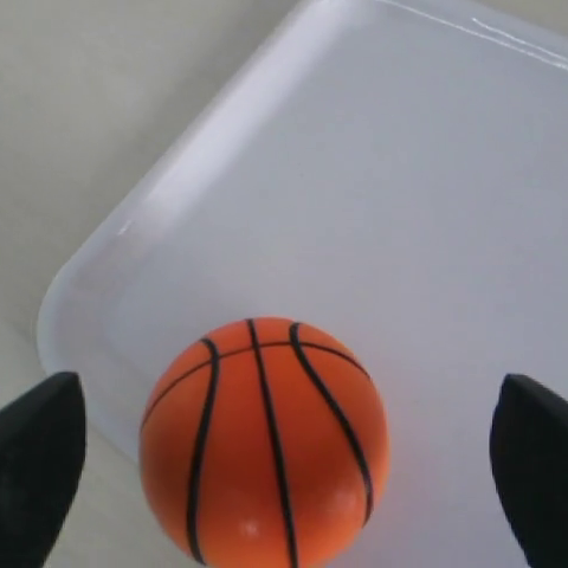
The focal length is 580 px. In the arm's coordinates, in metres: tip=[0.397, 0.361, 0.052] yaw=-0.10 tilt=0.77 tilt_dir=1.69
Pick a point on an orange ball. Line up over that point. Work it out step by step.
Orange ball: pixel (264, 441)
Spot straight below the gripper: (292, 415)
Gap right in the picture ≈ -0.005 m
Gap up in the picture ≈ -0.006 m
Picture right, in the arm's axes = (cos(yaw), sin(yaw)) = (cos(-0.10), sin(-0.10)) = (0.995, -0.100)
Picture up, in the arm's axes = (-sin(yaw), cos(yaw)) = (0.100, 0.995)
Move = gap right * picture right + gap up * picture up = -0.005 * (0.995, -0.100) + (-0.006) * (0.100, 0.995) = (-0.006, -0.005) m
Target = tip + move = (0.397, 0.361) + (-0.006, -0.005) = (0.391, 0.356) m
Distance to move = sqrt((-0.006)^2 + (-0.005)^2) = 0.008 m
Already lined up (within 0.02 m)? 0.008 < 0.02, so yes
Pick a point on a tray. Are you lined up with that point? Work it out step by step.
Tray: pixel (486, 191)
Spot straight below the gripper: (292, 415)
Gap right in the picture ≈ 0.053 m
Gap up in the picture ≈ 0.077 m
Picture right, in the arm's axes = (cos(yaw), sin(yaw)) = (cos(-0.10), sin(-0.10)) = (0.995, -0.100)
Picture up, in the arm's axes = (-sin(yaw), cos(yaw)) = (0.100, 0.995)
Move = gap right * picture right + gap up * picture up = 0.053 * (0.995, -0.100) + 0.077 * (0.100, 0.995) = (0.060, 0.071) m
Target = tip + move = (0.397, 0.361) + (0.060, 0.071) = (0.457, 0.432) m
Distance to move = sqrt(0.060^2 + 0.071^2) = 0.093 m
Lined up (within 0.02 m)? 0.093 >= 0.02, so no
